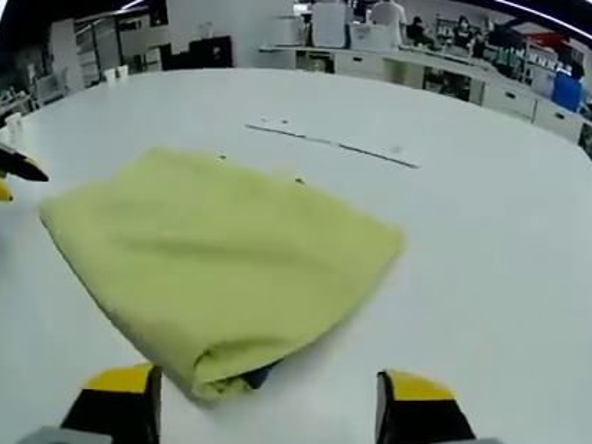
Depth estimate for pixel (418, 206), please. (Unit: meters) Roughly is fine. Reply in plain English. Answer: 0.3 m.
Do you think pixel (383, 61) or the thin pale strip located at (329, 141) is closer to the camera? Reply in plain English. Answer: Going with the thin pale strip located at (329, 141).
Tell me the distance from the viewpoint to pixel (467, 25). (Unit: meters) Roughly is fine. Reply in plain English. Answer: About 4.2 m from the camera.
Along the viewing direction, how far away is pixel (465, 20) (meters)? Roughly is fine. Reply in plain English. Answer: That's 4.2 m.
